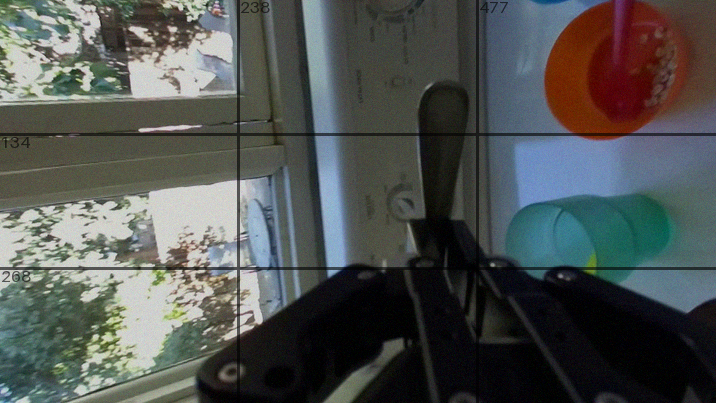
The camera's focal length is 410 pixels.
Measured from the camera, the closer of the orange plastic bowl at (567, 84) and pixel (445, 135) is pixel (445, 135).
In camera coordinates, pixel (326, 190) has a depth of 58.8 centimetres.
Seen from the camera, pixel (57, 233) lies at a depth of 64.2 centimetres.
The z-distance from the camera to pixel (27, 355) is 64.4 centimetres.
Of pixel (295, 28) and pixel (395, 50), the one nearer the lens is pixel (395, 50).
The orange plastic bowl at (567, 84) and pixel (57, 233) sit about 74.3 centimetres from each other.
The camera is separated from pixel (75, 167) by 57.5 centimetres.
